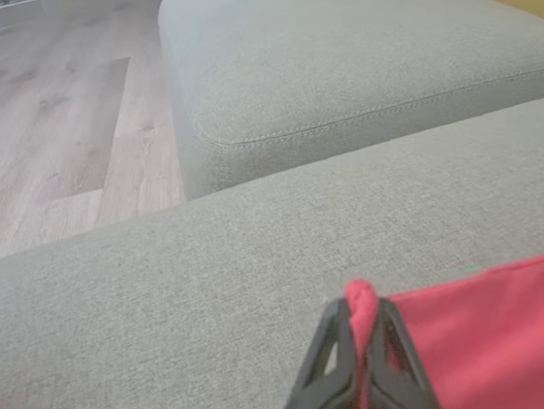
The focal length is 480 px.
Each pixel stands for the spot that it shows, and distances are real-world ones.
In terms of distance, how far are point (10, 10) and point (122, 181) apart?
2.878 m

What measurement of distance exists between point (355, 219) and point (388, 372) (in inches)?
8.44

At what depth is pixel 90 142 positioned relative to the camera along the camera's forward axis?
5.063 ft

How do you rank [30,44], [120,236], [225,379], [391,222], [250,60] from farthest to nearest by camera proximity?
1. [30,44]
2. [250,60]
3. [120,236]
4. [391,222]
5. [225,379]

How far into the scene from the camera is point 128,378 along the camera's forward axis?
223 mm

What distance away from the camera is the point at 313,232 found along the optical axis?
28.7 centimetres

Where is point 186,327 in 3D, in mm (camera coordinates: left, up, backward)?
(42, -62, -242)

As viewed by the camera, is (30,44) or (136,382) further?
(30,44)

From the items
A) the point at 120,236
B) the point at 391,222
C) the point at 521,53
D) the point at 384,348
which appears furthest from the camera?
the point at 521,53

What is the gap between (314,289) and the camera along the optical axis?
0.240m

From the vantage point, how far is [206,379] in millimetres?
210

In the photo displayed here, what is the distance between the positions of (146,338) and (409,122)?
15.84 inches

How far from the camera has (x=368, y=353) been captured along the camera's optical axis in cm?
8.4

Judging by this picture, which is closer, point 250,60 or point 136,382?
point 136,382

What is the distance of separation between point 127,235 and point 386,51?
40.6 cm

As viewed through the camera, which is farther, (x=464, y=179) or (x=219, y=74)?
(x=219, y=74)

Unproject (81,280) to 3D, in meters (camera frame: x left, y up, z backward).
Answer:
(0.115, -0.047, -0.310)

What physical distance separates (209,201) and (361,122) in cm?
23.4

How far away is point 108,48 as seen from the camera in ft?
8.315

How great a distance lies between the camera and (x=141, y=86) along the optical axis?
1909 mm

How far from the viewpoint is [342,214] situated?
29.6cm

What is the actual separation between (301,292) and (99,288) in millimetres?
127

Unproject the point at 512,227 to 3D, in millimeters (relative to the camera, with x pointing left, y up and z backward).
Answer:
(-130, -11, -241)
